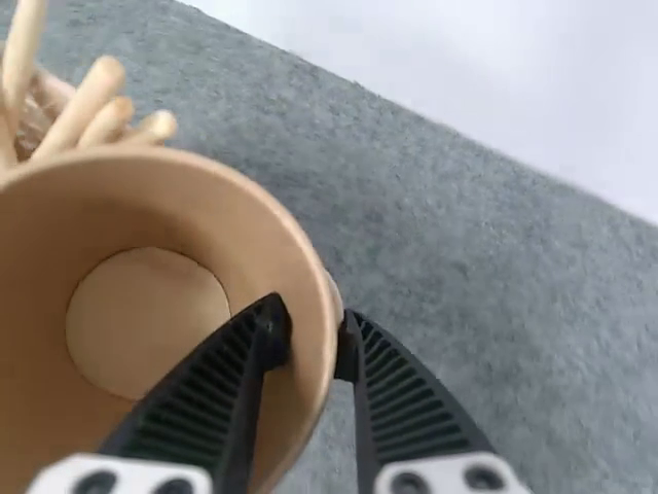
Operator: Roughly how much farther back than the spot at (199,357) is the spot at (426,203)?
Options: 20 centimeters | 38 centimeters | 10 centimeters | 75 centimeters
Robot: 20 centimeters
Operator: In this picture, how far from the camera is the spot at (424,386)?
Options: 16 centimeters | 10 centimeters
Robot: 10 centimeters
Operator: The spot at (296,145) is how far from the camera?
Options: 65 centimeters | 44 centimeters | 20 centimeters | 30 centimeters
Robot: 30 centimeters
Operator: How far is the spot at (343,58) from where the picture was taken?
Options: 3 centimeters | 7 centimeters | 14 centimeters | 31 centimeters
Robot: 31 centimeters
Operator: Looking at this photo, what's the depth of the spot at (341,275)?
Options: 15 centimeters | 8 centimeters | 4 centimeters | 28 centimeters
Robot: 28 centimeters
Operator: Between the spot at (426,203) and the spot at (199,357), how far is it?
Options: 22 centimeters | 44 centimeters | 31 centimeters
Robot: 22 centimeters
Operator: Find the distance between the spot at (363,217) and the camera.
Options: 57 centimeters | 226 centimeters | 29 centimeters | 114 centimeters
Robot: 29 centimeters
